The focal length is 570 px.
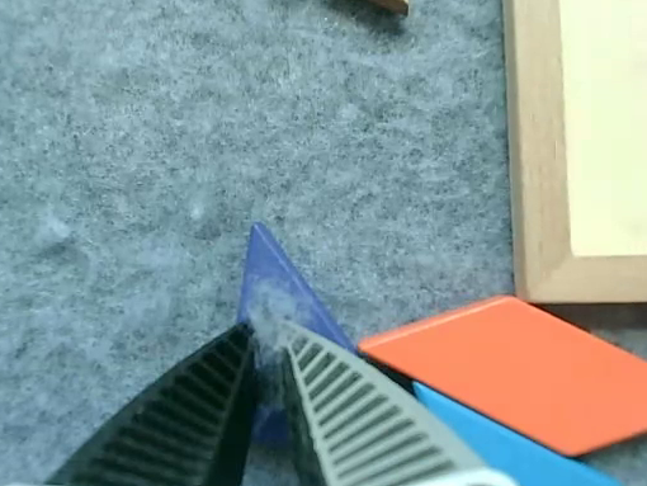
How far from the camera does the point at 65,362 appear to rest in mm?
132

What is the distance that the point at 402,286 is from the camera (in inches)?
5.13

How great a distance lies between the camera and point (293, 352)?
113 mm

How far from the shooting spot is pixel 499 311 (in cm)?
12.0

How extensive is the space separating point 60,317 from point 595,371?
4.66 inches

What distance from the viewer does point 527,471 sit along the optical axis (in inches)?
4.67

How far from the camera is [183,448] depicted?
0.291 ft

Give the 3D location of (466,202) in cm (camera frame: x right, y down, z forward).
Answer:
(3.2, -0.9, 13.1)

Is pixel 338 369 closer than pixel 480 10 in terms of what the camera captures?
Yes

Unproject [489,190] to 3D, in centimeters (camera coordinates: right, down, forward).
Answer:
(3.7, -1.2, 13.1)

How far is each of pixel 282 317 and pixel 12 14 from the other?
10.0 cm

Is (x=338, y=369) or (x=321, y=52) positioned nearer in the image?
(x=338, y=369)

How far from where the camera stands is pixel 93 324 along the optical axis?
0.435ft

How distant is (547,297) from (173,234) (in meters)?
0.084

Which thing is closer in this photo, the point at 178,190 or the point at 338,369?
the point at 338,369

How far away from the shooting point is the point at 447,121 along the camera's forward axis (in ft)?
0.433
